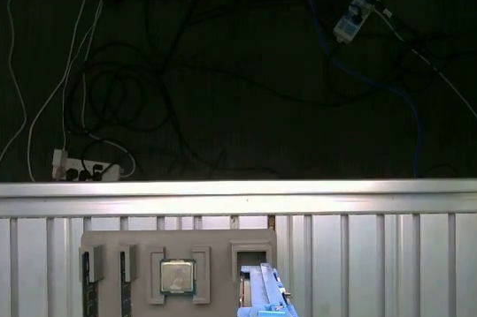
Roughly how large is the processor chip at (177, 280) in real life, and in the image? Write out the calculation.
Actual span: about 3.5 cm
Endpoints: (177, 260), (177, 293)
Apparent span = 293 - 260 = 33 px
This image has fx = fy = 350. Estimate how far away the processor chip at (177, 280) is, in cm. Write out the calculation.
Depth = focal length * actual span / apparent span = 350 * 3.5 / 33 = 37.1 cm
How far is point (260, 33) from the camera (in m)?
1.214
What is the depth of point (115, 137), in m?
1.218
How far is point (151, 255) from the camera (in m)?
0.363
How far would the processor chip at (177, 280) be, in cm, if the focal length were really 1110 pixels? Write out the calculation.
Depth = focal length * actual span / apparent span = 1110 * 3.5 / 33 = 117.7 cm
